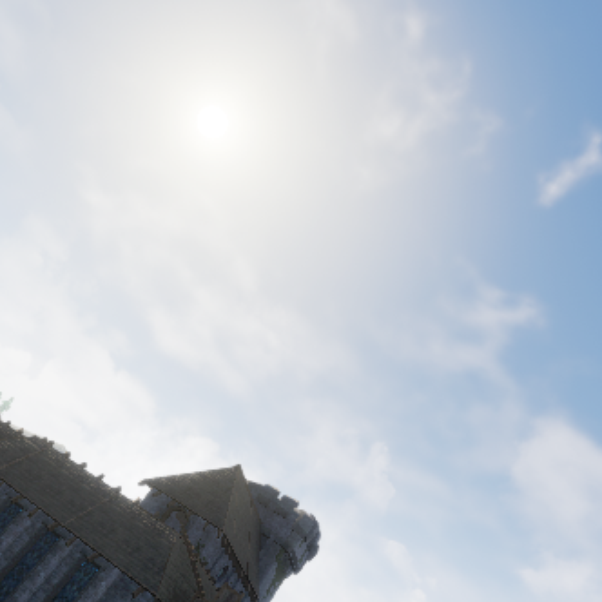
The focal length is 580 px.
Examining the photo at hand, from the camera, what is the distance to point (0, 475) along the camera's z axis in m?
30.8

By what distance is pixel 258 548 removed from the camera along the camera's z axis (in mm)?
49494

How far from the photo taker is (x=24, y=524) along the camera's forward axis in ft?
94.2

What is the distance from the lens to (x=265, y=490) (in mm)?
53488

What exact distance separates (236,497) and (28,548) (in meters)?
16.6

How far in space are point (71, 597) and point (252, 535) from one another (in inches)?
899

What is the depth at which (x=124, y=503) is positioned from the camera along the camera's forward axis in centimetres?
3094

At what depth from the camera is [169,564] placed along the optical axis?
27.8 metres

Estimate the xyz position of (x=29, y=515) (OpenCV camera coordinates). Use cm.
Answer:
(-1427, 1146, 2884)

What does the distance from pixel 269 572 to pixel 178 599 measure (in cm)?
2261

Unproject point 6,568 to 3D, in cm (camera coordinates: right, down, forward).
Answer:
(-1488, 1363, 2738)

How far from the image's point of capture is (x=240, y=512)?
4282 centimetres

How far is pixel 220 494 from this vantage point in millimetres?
39997

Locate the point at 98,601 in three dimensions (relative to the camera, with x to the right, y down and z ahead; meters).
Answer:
(-9.63, 14.38, 25.81)

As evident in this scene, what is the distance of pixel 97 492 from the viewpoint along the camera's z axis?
103 ft
